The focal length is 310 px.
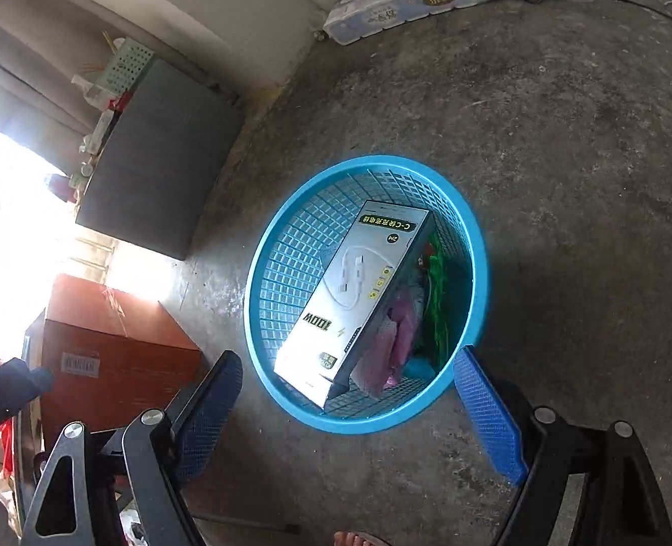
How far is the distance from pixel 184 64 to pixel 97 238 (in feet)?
5.197

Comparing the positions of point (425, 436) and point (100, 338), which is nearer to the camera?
point (425, 436)

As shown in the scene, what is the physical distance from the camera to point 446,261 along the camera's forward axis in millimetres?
305

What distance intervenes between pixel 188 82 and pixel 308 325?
3.069 feet

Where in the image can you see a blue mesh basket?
(278, 292)

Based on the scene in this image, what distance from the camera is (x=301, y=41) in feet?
2.864

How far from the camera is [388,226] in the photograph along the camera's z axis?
290 mm

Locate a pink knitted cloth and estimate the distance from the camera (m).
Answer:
(390,347), 0.263 m

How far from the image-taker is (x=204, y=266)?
854 mm

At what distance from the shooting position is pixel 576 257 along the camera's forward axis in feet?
1.046

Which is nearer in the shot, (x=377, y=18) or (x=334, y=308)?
(x=334, y=308)

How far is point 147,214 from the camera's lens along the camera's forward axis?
0.818 meters

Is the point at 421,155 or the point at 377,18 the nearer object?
the point at 421,155

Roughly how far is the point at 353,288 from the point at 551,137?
40.7cm

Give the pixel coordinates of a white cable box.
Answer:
(353, 297)

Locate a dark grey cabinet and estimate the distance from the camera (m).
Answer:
[157, 162], 0.796 m

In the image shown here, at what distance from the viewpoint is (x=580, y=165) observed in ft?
1.090

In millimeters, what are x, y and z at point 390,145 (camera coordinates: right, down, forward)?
(103, -245, 557)

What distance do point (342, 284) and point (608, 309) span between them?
338 millimetres

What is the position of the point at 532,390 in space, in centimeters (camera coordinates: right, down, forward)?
(24.6, 14.9, 31.5)

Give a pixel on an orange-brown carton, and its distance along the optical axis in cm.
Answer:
(111, 343), 56.2 cm

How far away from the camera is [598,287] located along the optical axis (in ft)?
0.957
